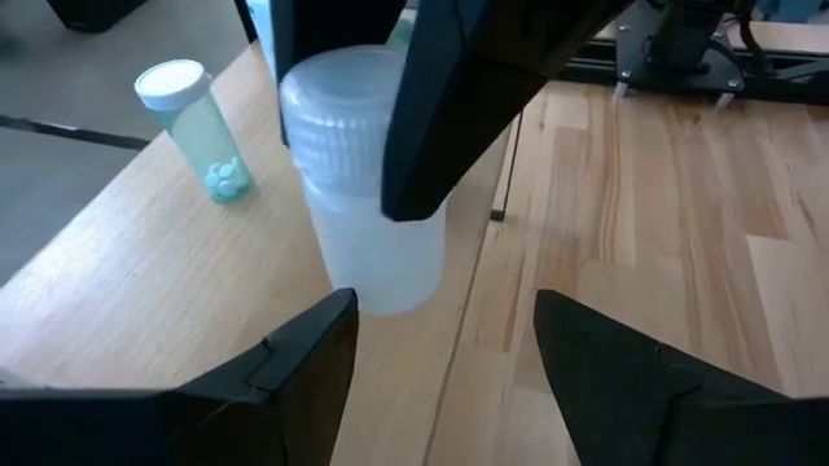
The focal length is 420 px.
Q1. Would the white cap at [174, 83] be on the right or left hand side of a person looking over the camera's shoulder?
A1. left

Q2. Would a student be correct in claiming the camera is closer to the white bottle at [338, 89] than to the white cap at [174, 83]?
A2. yes

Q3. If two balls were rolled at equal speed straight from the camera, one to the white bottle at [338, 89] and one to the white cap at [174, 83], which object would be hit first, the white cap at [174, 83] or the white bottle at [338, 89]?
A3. the white bottle

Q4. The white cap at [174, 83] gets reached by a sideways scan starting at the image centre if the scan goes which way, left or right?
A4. left

